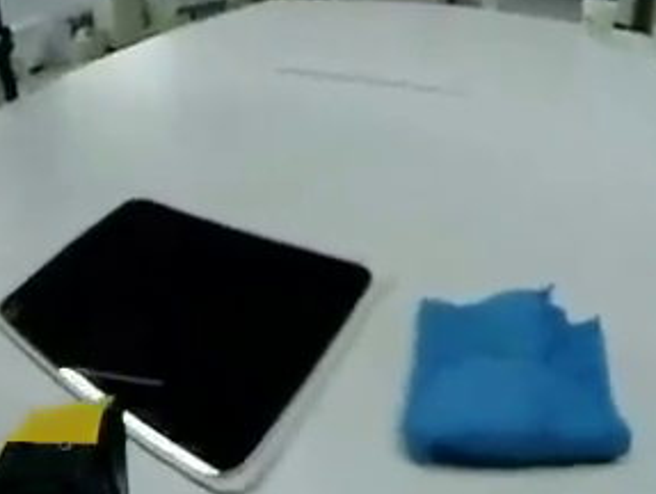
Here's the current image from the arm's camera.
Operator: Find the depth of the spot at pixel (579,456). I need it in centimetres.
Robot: 17.7
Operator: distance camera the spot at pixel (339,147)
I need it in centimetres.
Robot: 44.4
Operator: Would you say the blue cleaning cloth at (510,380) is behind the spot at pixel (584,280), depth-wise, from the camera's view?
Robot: no
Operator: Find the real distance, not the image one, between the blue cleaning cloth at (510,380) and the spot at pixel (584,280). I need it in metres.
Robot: 0.112
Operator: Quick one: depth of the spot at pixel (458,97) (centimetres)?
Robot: 53.1
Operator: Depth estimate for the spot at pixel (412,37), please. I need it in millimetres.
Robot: 774
